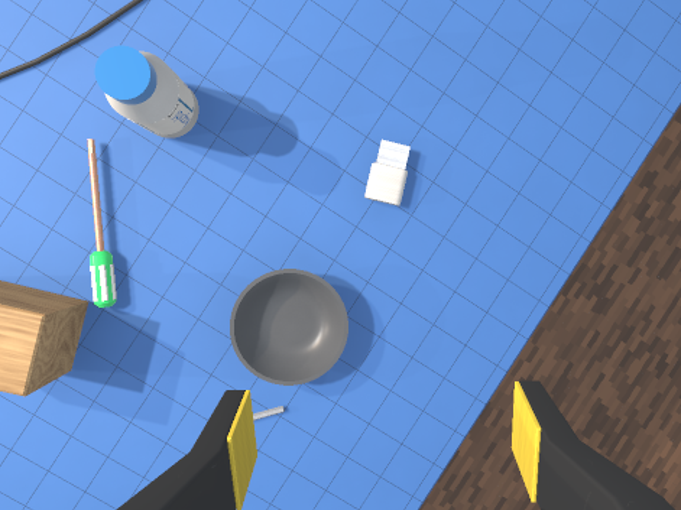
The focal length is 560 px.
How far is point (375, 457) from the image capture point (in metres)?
0.43

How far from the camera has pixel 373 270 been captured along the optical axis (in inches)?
16.86

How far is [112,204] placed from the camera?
42.0cm

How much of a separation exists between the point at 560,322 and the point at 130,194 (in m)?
1.15

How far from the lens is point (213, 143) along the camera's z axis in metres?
0.42

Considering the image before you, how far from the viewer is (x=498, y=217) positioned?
42.9 centimetres

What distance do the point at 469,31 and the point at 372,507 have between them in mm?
376

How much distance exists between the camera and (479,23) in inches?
16.60

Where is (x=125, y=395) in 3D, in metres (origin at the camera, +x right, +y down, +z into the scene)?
(-0.159, 0.104, 0.427)

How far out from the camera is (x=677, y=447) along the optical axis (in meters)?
1.35

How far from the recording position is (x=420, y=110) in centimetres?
42.3

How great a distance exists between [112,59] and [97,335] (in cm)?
20.4

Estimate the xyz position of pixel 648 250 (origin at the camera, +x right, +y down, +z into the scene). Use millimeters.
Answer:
(752, -10, 1322)

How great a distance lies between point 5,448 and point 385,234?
1.050ft
